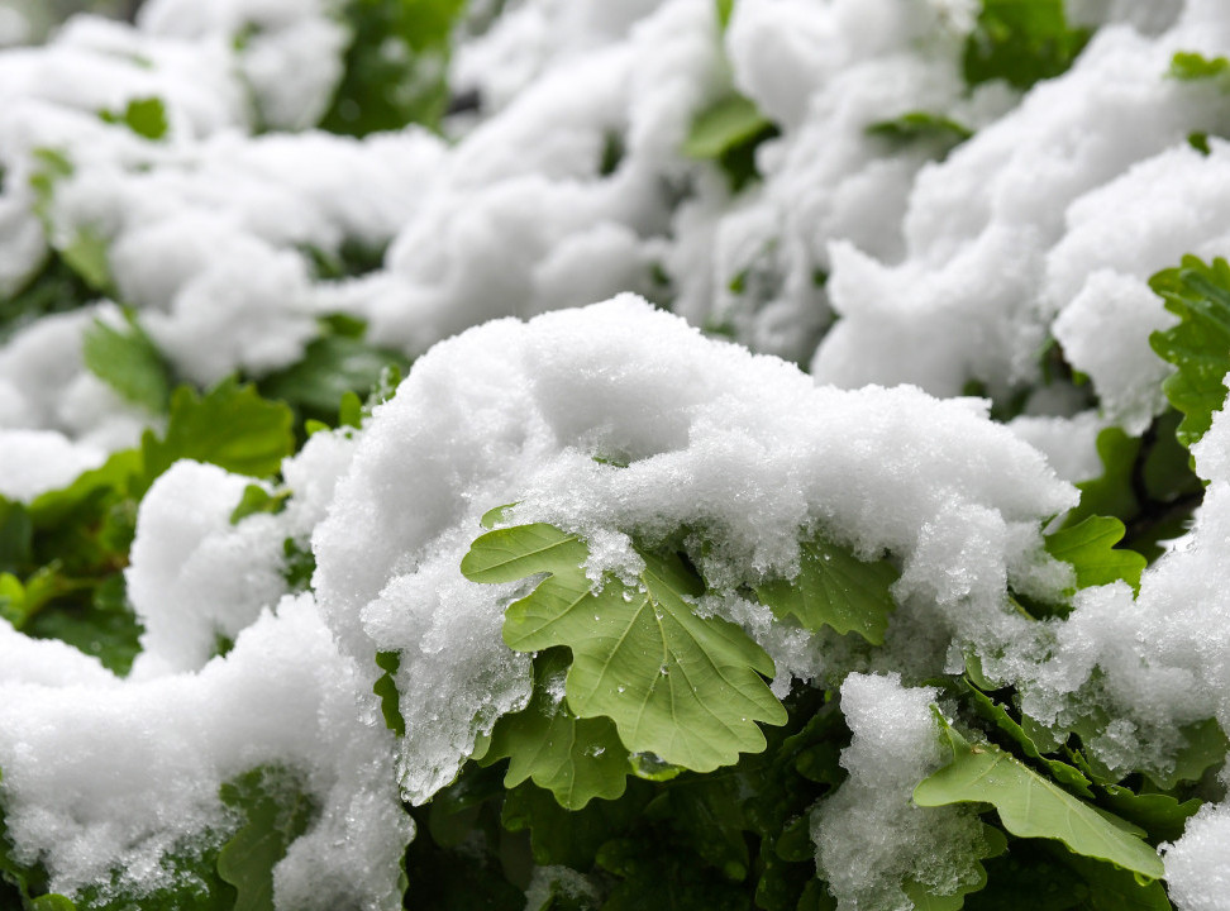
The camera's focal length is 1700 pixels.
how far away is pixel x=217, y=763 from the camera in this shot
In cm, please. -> Roughly 47.3 centimetres from the viewpoint.
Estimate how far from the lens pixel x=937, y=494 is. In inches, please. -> Approximately 18.0 inches.
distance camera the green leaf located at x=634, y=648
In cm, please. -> The camera is 41.4 centimetres from the green leaf located at x=634, y=648.
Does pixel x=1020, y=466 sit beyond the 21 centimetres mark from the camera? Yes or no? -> Yes
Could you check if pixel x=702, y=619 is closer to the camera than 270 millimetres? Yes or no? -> No
